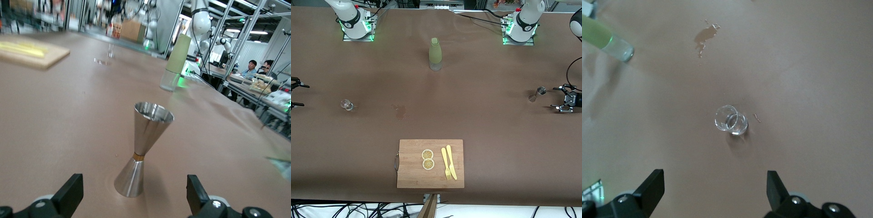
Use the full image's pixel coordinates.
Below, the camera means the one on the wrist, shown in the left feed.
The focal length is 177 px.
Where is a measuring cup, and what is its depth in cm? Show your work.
Pixel: (143, 146)
Opposite edges: (131, 197), (156, 103)
Apparent size = √((156 − 131)² + (197 − 103)²) = 97 px
True size ≈ 12.5 cm
Distance = focal length × true size ÷ apparent size = 177 × 12.5 ÷ 97 = 22.8 cm
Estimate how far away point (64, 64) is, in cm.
66.2
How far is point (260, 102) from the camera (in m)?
1.543
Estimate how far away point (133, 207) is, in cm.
21.2
